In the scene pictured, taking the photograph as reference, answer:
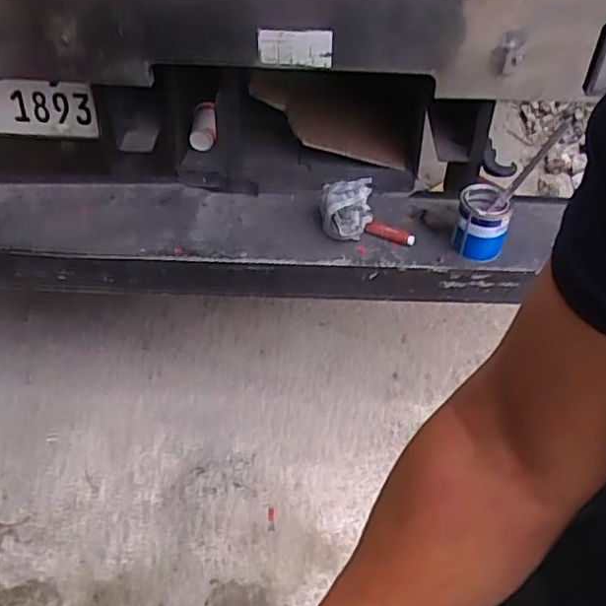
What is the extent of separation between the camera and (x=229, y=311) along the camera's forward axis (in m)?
1.649

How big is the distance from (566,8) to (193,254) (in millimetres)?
784

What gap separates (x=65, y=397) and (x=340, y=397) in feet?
2.111

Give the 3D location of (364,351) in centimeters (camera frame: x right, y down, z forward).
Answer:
(15.6, 12.2, 158.7)

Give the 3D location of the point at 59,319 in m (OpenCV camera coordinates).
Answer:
(-0.624, 0.042, 1.654)

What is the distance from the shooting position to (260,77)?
1217mm

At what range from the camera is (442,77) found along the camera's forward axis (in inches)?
43.17

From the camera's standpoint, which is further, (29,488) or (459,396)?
(29,488)

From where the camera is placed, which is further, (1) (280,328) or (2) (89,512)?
(1) (280,328)

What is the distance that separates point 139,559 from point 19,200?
0.755 m

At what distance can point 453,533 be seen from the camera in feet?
1.231

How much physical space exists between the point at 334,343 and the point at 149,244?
586 millimetres

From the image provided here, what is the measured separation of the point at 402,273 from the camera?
1206mm

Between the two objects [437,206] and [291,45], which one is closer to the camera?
[291,45]

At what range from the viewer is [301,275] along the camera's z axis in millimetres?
1203

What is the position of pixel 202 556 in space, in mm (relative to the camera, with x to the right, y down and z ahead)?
(-196, 498, 1259)

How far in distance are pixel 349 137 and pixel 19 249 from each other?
66.8 centimetres

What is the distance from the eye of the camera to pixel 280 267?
3.937ft

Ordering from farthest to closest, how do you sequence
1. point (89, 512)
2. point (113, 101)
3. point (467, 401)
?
point (89, 512)
point (113, 101)
point (467, 401)

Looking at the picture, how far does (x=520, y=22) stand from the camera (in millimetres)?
1017

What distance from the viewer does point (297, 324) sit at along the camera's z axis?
5.368 feet

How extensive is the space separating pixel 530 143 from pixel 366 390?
1.283m

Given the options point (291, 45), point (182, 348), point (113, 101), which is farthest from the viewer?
point (182, 348)
